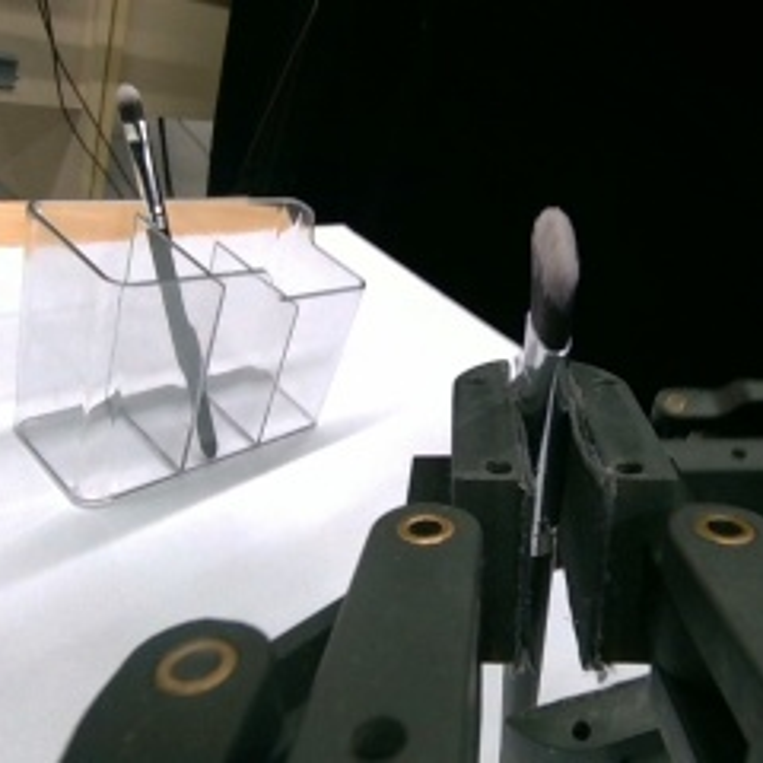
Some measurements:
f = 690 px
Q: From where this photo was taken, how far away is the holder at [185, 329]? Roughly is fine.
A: Around 10 inches
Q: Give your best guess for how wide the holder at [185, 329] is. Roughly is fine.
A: Around 5 inches
